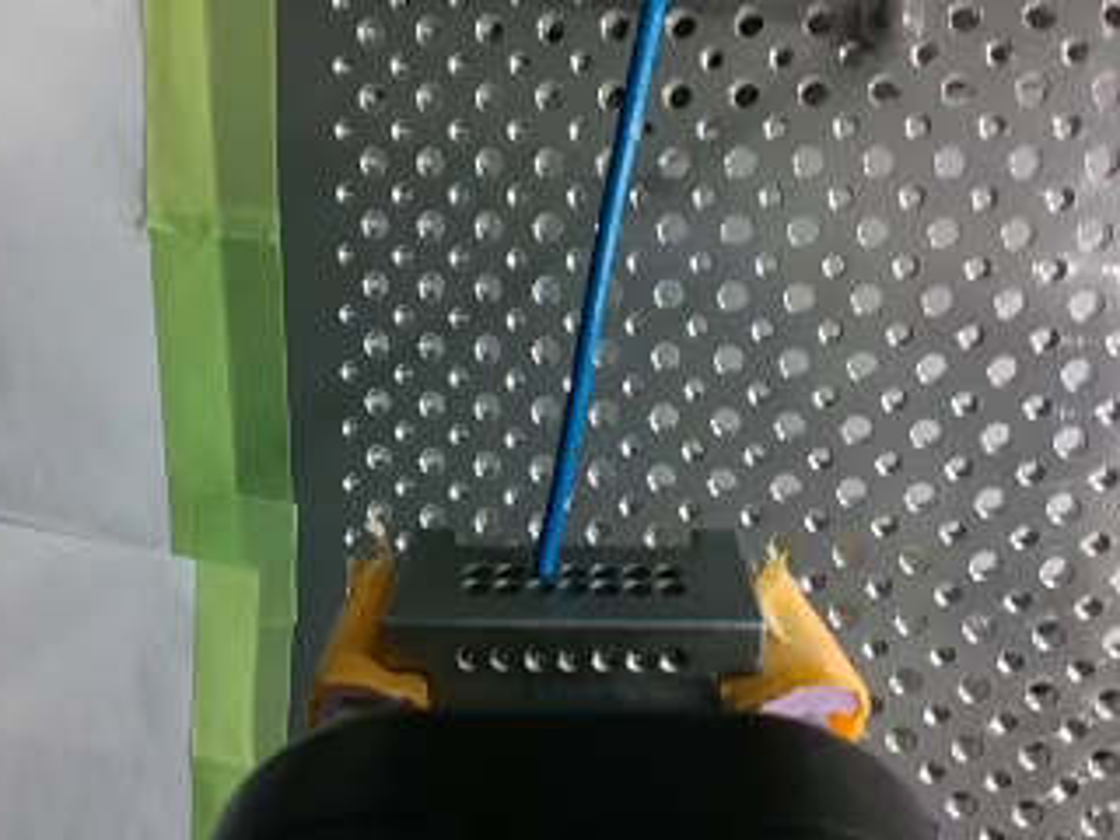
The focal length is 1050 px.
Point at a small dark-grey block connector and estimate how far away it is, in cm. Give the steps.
Pixel: (582, 596)
Edges: (386, 619), (761, 619)
Apparent size = 761 - 386 = 375 px
Real size ≈ 4.0 cm
Depth = focal length · real size / apparent size = 1050 · 4.0 / 375 = 11.2 cm
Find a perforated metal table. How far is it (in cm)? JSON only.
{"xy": [1041, 435], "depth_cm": 31.3}
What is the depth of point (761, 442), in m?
0.334
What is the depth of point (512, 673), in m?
0.114
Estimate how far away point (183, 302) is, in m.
0.375
